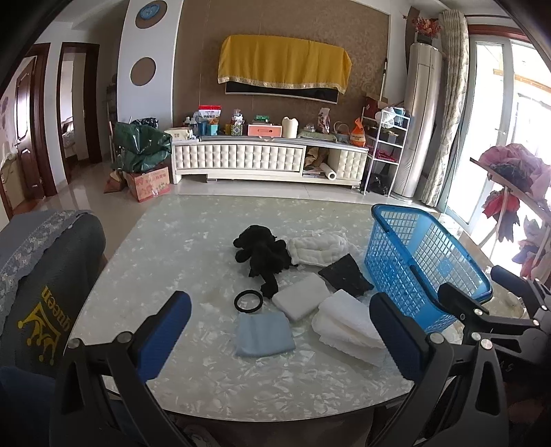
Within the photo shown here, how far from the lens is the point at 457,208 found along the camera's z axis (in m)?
1.564

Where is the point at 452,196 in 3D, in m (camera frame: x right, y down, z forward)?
(1.824, -0.359, 1.625)

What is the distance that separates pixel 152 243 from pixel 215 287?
0.653ft

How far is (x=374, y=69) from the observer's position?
1.435 m

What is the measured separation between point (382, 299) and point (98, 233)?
80.5cm

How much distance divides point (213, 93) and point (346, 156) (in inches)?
51.80

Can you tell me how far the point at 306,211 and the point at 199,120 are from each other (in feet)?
4.568

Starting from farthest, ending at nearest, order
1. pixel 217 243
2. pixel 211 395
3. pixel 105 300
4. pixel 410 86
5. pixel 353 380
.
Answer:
pixel 410 86 → pixel 217 243 → pixel 105 300 → pixel 353 380 → pixel 211 395

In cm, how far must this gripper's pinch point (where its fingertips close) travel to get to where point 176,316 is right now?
6.6

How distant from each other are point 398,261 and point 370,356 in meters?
0.153

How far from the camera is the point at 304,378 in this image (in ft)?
0.746

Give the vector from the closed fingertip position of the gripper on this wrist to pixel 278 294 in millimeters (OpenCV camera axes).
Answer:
(1, 69, 202)

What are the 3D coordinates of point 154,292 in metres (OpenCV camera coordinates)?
(-0.216, 0.108, 0.311)

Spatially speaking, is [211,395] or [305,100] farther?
[305,100]

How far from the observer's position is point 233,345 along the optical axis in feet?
0.860

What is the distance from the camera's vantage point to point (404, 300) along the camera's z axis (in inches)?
10.49

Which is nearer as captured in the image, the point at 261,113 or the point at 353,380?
the point at 353,380

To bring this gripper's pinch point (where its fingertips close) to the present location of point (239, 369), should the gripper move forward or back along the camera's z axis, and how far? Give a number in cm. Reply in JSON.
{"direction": "forward", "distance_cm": 10.2}

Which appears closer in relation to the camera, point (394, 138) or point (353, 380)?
point (353, 380)

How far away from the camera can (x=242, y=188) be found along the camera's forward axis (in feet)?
5.282

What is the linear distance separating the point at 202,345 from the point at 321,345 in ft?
0.561

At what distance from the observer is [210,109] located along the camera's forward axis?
1.396 metres

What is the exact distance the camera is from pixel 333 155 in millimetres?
1804

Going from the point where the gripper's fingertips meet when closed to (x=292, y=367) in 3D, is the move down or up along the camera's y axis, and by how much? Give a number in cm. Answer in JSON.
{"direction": "down", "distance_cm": 15.0}

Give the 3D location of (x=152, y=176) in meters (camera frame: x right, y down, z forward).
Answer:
(-0.941, -0.407, 1.344)

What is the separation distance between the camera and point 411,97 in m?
1.385

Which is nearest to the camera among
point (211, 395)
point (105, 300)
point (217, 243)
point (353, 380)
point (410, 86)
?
point (211, 395)
